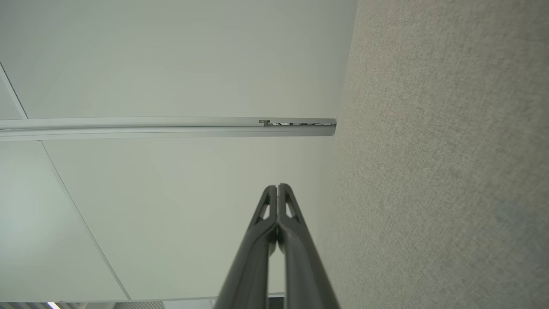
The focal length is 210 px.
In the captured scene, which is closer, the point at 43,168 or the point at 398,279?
the point at 398,279

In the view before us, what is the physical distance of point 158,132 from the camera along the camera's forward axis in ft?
2.270

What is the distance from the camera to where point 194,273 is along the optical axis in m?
1.004

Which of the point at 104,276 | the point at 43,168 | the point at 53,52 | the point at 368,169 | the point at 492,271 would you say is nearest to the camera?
the point at 492,271

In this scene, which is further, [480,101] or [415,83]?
[415,83]

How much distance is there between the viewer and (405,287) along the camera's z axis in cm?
18.7

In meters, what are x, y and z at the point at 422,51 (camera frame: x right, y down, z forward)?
(0.128, -0.104, 0.178)

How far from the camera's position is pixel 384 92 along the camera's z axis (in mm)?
238

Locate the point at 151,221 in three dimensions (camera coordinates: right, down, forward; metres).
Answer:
(-0.503, 0.201, 0.858)

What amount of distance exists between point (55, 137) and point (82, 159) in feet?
0.365

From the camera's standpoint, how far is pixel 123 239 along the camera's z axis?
89.0 centimetres

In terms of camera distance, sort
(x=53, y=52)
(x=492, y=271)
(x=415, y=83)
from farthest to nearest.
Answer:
(x=53, y=52)
(x=415, y=83)
(x=492, y=271)

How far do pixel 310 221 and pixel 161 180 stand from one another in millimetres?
607

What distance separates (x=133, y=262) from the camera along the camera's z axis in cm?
94.9

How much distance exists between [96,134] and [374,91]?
0.787 metres

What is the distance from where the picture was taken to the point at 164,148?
2.395 ft

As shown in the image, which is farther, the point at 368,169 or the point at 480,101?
the point at 368,169

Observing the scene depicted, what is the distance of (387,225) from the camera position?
219 mm

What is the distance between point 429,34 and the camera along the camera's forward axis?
171 mm

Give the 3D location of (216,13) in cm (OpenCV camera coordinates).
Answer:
(-15.8, -43.0, 56.3)

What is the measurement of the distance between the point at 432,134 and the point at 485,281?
10.5 centimetres

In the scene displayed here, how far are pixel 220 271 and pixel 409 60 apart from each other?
106.9cm

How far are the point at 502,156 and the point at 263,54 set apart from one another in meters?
0.621
